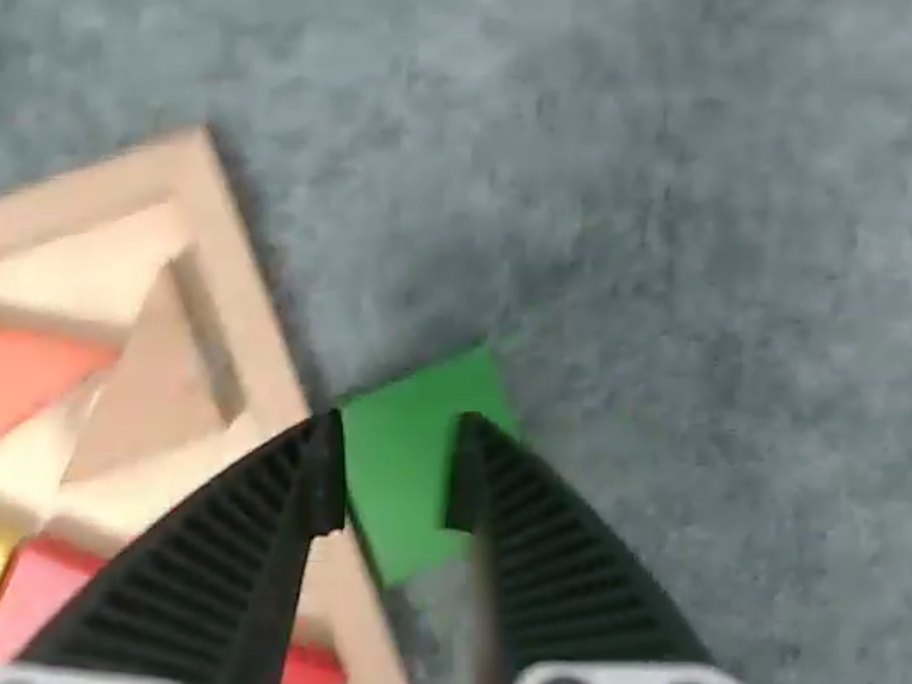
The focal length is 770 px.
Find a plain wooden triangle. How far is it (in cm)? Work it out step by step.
Position in the image: (155, 405)
Edge pixels: (111, 369), (221, 426)
Apparent span = sqrt((221 - 111)^2 + (426 - 369)^2) = 124 px
Actual span: about 2.5 cm
Distance = focal length * actual span / apparent span = 770 * 2.5 / 124 = 15.5 cm
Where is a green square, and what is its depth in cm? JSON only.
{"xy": [398, 426], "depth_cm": 15.4}
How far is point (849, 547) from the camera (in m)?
0.171
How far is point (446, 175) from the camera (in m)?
0.162
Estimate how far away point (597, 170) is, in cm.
16.5
